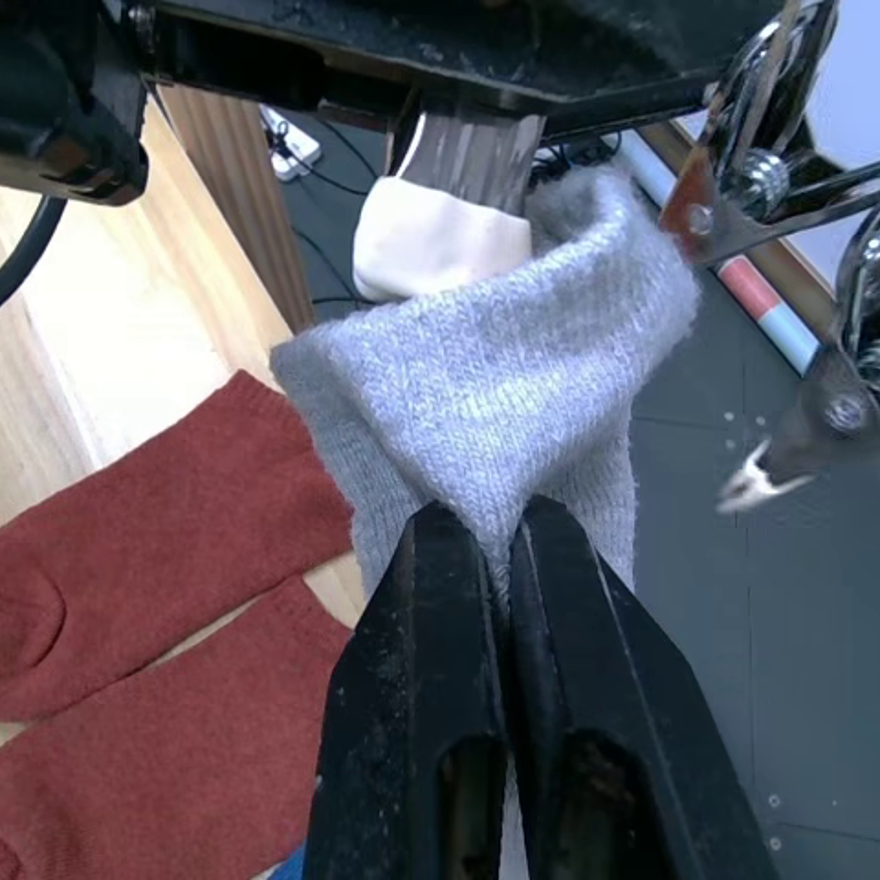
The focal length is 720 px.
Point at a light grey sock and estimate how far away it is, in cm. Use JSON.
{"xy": [479, 398], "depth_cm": 8.9}
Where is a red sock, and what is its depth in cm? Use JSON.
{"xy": [103, 576], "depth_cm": 26.8}
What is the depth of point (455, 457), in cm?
8.7
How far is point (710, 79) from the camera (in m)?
0.096
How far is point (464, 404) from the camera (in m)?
0.089
